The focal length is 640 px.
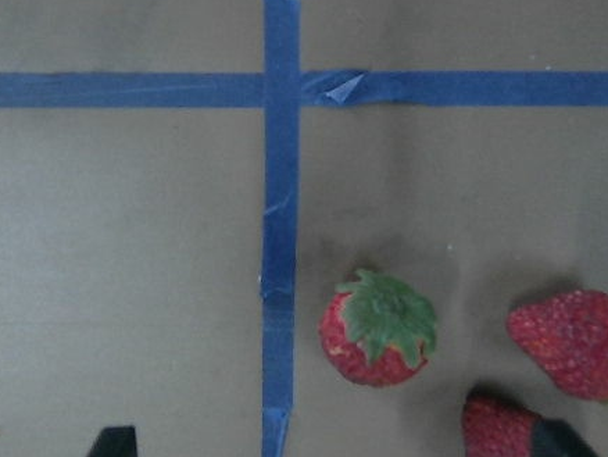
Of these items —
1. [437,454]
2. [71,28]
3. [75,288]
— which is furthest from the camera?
[437,454]

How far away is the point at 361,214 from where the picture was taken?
0.20 m

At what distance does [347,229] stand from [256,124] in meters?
0.04

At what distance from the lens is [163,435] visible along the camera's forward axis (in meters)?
0.21

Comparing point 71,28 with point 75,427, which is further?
point 75,427

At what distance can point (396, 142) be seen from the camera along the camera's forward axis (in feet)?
0.62

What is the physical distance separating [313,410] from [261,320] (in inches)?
1.41

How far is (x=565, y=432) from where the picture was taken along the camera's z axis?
0.14 meters

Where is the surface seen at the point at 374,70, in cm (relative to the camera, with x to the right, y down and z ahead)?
(2.0, -4.5, 18.5)

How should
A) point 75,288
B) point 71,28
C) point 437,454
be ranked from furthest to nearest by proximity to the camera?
point 437,454
point 75,288
point 71,28

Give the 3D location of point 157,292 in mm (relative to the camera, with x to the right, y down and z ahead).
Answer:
(-46, 20, 200)

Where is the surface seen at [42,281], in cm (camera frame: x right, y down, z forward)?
(-8.1, 1.6, 19.7)

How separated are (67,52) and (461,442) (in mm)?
175

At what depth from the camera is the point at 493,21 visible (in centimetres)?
18.3

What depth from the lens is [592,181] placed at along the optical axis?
196 mm

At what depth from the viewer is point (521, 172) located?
0.639 feet

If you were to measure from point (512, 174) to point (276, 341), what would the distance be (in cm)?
8.9

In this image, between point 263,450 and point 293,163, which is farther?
point 263,450

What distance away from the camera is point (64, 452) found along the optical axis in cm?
21.3

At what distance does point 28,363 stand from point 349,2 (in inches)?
5.85

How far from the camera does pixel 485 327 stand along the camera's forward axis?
208mm

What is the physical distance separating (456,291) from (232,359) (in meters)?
0.07

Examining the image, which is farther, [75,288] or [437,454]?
[437,454]
